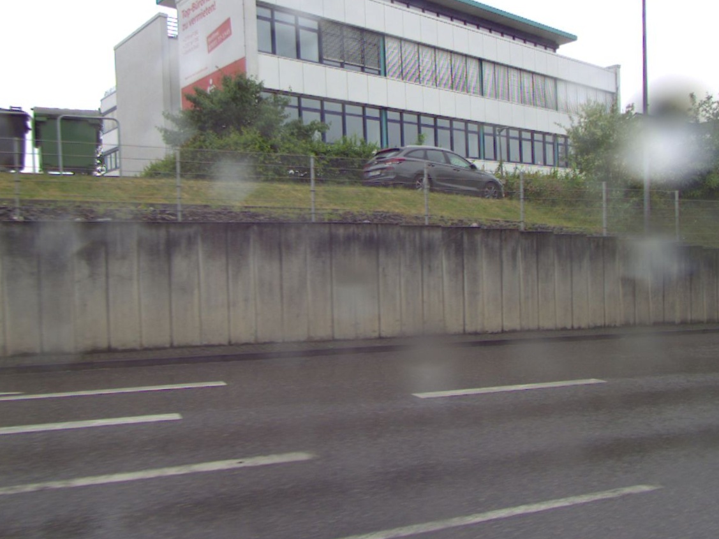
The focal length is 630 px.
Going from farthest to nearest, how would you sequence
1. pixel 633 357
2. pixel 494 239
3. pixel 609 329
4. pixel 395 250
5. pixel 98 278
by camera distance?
1. pixel 633 357
2. pixel 609 329
3. pixel 494 239
4. pixel 395 250
5. pixel 98 278

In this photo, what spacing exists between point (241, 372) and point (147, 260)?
2.45 m

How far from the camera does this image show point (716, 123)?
22.4 m

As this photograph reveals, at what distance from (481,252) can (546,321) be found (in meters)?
2.35

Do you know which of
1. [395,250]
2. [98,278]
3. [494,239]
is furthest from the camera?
[494,239]

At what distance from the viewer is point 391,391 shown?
12.2m

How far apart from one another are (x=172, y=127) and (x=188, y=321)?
1305 cm

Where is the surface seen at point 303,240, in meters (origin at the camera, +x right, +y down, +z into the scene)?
(-1.03, -0.51, 11.42)

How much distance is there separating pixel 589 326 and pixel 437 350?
5171mm

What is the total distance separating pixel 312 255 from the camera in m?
11.5

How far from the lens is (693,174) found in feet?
68.1

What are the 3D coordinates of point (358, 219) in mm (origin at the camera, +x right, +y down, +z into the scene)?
(-40, -900, 11933)

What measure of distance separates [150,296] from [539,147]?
125ft

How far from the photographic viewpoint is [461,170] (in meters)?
13.4

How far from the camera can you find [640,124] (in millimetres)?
16282

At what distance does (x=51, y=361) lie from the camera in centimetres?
877

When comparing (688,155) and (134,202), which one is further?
(688,155)

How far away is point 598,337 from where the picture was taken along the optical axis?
13520 mm

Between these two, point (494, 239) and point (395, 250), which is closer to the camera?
point (395, 250)

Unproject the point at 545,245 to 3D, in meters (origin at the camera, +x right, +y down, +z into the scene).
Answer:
(4.05, -0.50, 14.27)

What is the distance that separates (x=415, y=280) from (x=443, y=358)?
165 cm

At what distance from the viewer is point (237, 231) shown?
35.3ft

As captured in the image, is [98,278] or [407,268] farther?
[407,268]
